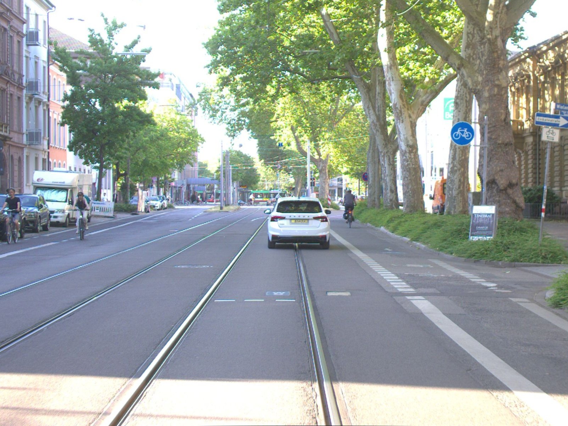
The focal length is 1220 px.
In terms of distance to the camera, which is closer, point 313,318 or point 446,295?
point 313,318

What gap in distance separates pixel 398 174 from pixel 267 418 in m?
52.3

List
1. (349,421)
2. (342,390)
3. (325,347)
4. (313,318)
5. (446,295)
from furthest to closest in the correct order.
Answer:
1. (446,295)
2. (313,318)
3. (325,347)
4. (342,390)
5. (349,421)

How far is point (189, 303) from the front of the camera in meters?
16.5

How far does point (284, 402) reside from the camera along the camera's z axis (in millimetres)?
8829

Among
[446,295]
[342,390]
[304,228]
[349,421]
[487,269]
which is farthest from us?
[304,228]

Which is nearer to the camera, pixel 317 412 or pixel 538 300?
pixel 317 412

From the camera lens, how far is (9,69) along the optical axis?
70718 mm

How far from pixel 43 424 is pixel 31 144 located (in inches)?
2889

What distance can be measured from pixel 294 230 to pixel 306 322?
60.5 feet

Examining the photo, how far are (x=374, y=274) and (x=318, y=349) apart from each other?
10.8 meters

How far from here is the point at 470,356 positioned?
37.7 ft

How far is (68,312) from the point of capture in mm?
15364

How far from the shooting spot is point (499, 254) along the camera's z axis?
28.0m

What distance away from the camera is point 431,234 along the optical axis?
124 feet

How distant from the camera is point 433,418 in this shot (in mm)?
8338

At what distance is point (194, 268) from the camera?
23.7 metres

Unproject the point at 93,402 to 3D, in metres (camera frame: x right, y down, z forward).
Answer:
(-1.39, 1.37, 8.90)

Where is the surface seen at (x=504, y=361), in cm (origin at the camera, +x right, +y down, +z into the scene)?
(206, 138, 1134)

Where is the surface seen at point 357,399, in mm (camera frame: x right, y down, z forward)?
(544, 1366, 8979)

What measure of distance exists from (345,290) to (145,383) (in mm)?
9547

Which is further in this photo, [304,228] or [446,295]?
[304,228]

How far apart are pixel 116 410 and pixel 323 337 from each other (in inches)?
187
